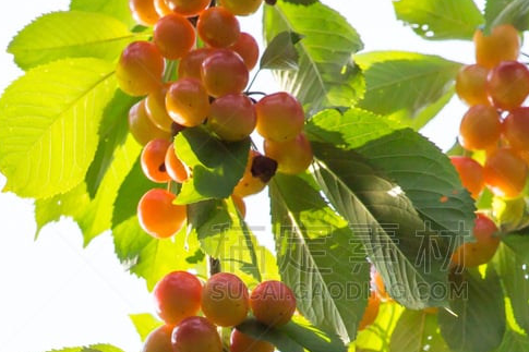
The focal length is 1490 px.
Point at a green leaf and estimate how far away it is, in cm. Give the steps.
Location: (393, 198)
Edge pixels: (332, 111), (447, 296)
Size in pixels = sqrt((447 - 332)**2 + (296 - 111)**2) = 218 px
Actual size ~ 7.9 cm
Depth = focal length * actual size / size in pixels = 1490 * 7.9 / 218 = 54.0 cm
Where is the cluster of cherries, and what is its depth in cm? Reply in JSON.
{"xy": [201, 52], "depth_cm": 54.4}
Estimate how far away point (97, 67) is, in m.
0.61
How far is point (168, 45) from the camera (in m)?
0.56
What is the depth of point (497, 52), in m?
0.72
